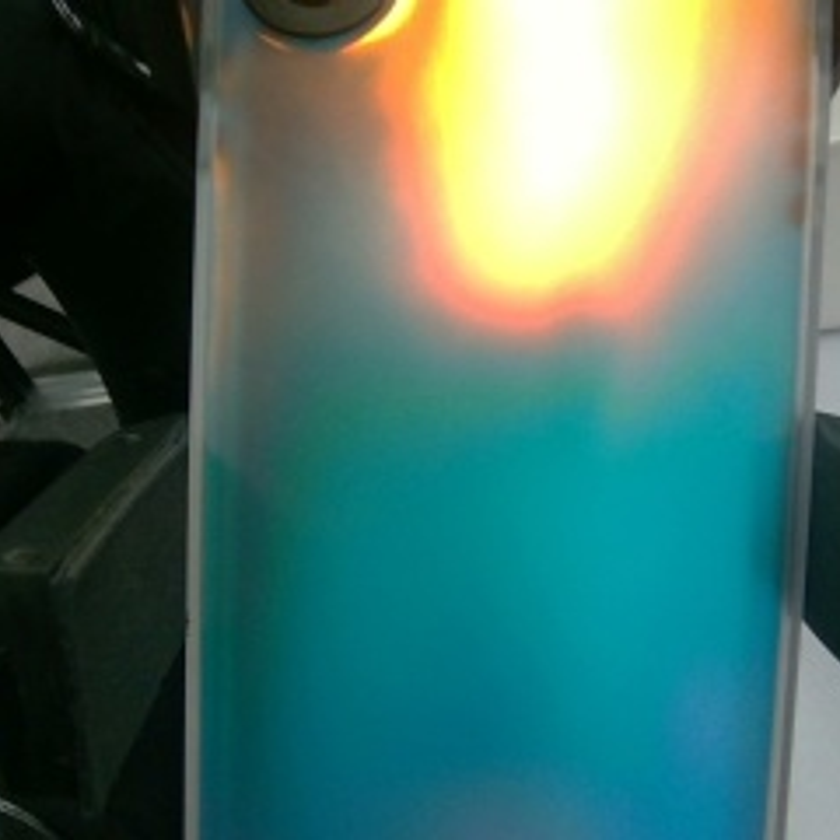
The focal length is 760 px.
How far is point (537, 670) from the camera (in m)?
0.081
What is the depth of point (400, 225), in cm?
7.8
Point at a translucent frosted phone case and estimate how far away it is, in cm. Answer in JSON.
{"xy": [498, 414], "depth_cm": 7.8}
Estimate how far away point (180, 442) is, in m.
0.081
